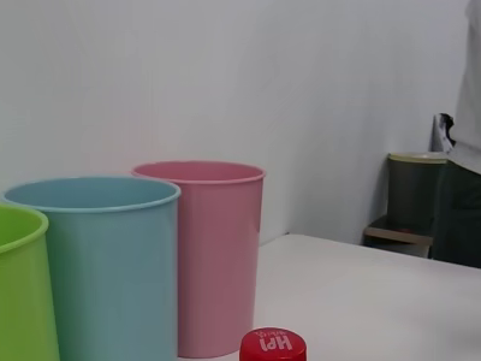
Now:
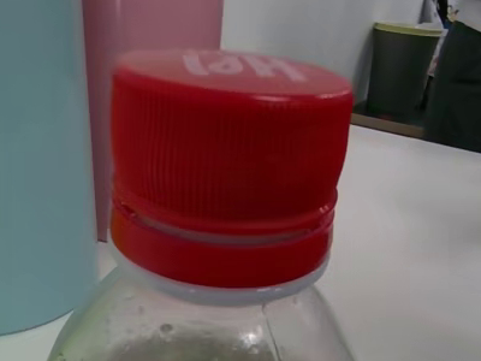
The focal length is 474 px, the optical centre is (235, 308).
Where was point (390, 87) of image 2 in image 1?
[406, 204]
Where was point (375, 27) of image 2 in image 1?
[389, 157]
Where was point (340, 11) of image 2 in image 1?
[356, 151]
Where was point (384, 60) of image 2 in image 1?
[398, 183]
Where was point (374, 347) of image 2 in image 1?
out of view
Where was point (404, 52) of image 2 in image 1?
[415, 176]
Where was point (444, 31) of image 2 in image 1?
[449, 158]
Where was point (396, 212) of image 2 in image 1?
[400, 324]
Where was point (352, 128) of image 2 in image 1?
[368, 250]
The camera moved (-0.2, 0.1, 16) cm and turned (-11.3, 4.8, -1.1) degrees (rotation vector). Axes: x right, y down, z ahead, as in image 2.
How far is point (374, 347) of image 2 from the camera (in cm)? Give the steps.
Same point in image 1: out of view, so can't triangulate
Estimated depth ≈ 34.8 cm
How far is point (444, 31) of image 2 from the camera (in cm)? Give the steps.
Same point in image 1: (449, 158)
Lens distortion: small
Without the rotation = (449, 158) rotated by (11.3, -4.8, 1.1) degrees = (422, 59)
Shift in y = 59 − 31 = 28 px
Pixels from centre = 59 − 308 = -249 px
Depth = (focal length × move down − pixels from centre × move ahead) ÷ shift = (474 × 0.1 − (-249) × 16) ÷ 28 = (47.4 − (-3984)) ÷ 28 = 4031.4 ÷ 28 = 144.0 cm
